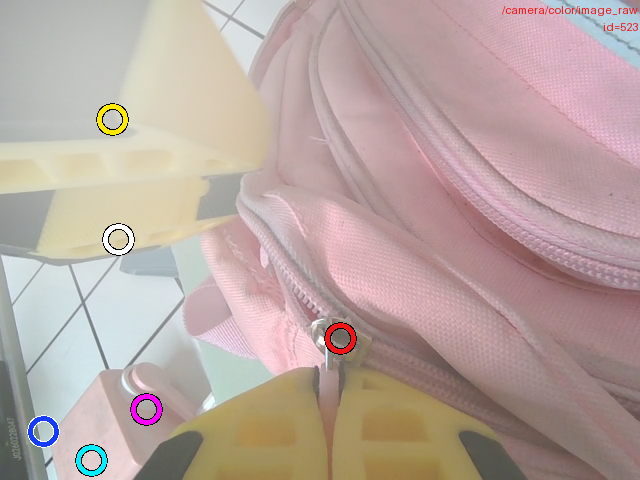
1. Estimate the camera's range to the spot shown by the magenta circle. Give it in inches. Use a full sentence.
The camera sees the spot shown by the magenta circle at a depth of 9.9 in.
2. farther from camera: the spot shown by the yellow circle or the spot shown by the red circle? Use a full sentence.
Given the spot shown by the yellow circle and the spot shown by the red circle, the farther one from the lens is the spot shown by the red circle.
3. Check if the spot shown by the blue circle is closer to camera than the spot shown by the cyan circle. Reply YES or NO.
NO
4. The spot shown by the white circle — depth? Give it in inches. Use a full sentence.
The scene depth at the spot shown by the white circle is 4.8 in.
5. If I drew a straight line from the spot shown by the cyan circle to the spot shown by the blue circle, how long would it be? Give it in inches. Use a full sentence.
Measured point to point, the spot shown by the cyan circle and the spot shown by the blue circle are 6.7 in apart.
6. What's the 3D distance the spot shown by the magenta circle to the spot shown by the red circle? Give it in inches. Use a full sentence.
The distance separating the spot shown by the magenta circle and the spot shown by the red circle is roughly 8.7 in.
